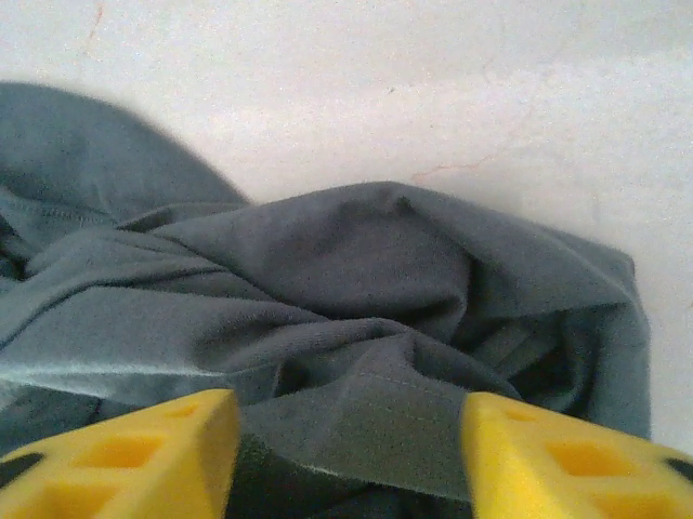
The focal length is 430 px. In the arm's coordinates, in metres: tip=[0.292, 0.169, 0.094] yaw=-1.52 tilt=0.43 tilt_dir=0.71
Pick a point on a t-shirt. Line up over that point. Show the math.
T-shirt: pixel (368, 271)
Spot straight below the gripper: (350, 411)
Offset right in the image ≈ -0.008 m (measured parallel to the ground, though from here the point appears right of the landing spot)
Offset up in the image ≈ 0.022 m
Image right, in the arm's axes = (cos(yaw), sin(yaw)) = (cos(-1.52), sin(-1.52)) = (0.051, -0.999)
Image up, in the arm's axes = (-sin(yaw), cos(yaw)) = (0.999, 0.051)
Move = offset right × image right + offset up × image up = -0.008 × (0.051, -0.999) + 0.022 × (0.999, 0.051) = (0.022, 0.009) m
New position = tip + move = (0.292, 0.169) + (0.022, 0.009) = (0.314, 0.178) m
Distance to move = √(0.022² + 0.009²) = 0.024 m
Already lined up (within 0.02 m)? 0.024 ≥ 0.02, so no
